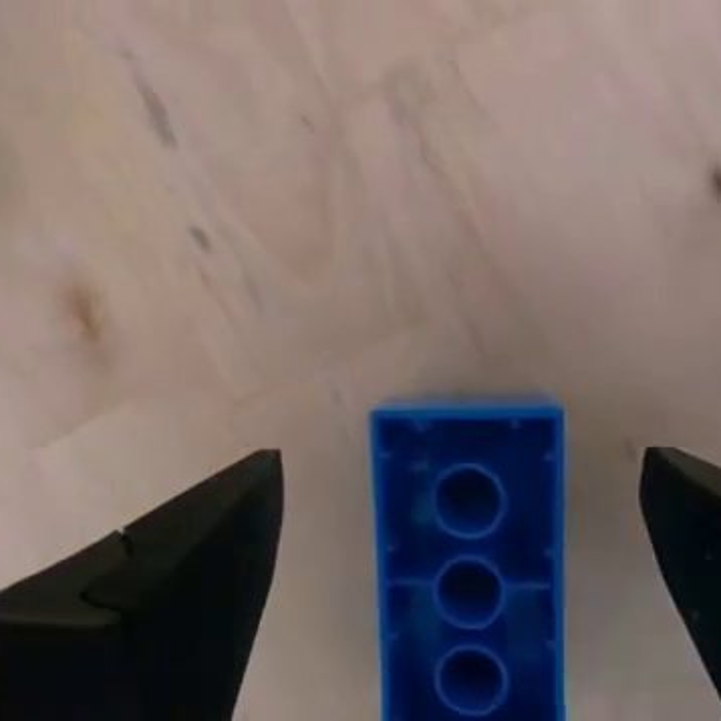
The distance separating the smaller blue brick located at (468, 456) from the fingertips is 0.003 m.
